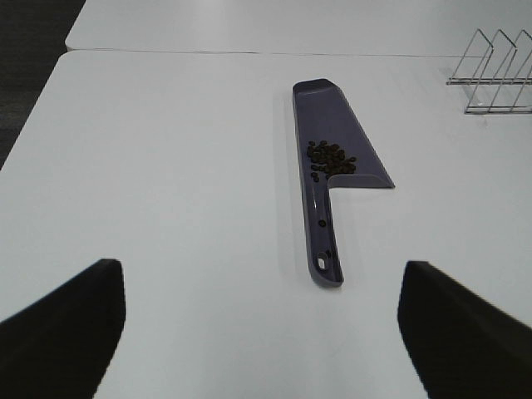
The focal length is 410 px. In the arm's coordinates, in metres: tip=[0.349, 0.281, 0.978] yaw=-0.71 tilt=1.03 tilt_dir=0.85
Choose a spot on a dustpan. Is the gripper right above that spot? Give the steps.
Dustpan: pixel (328, 137)
Spot straight below the gripper: below the picture
Offset right in the picture ≈ 0.100 m
Offset up in the picture ≈ 0.335 m
Picture right, in the arm's axes = (cos(yaw), sin(yaw)) = (cos(-0.71), sin(-0.71)) = (0.758, -0.652)
Picture up, in the arm's axes = (-sin(yaw), cos(yaw)) = (0.652, 0.758)
Move = offset right × picture right + offset up × picture up = 0.100 × (0.758, -0.652) + 0.335 × (0.652, 0.758) = (0.294, 0.189) m
Goal = tip + move = (0.349, 0.281) + (0.294, 0.189) = (0.643, 0.470) m
Length of the move = √(0.294² + 0.189²) = 0.350 m
Lined up (within 0.02 m)? 0.350 ≥ 0.02, so no
